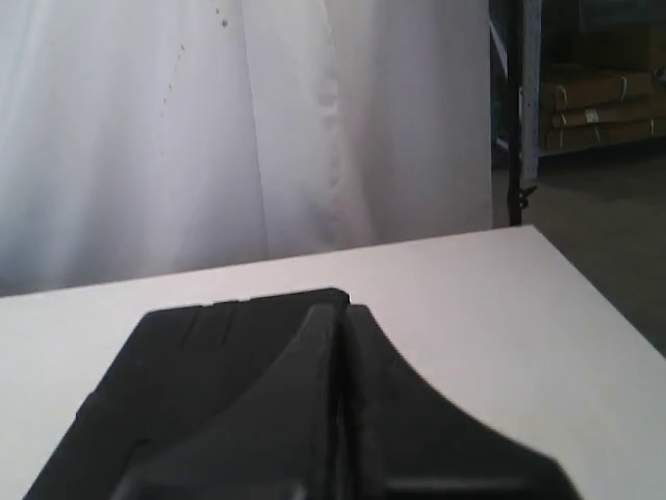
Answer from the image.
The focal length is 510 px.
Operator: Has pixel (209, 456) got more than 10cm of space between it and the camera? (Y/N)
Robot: N.
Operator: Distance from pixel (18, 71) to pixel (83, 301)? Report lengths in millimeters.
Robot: The distance is about 359mm.
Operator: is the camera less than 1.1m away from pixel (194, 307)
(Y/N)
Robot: Y.
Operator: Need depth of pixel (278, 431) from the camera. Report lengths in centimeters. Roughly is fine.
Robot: Estimated at 7cm.
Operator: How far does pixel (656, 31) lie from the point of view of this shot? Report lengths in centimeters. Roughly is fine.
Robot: Looks like 236cm.
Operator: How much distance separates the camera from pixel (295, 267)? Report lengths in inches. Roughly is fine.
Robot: Its depth is about 28in.
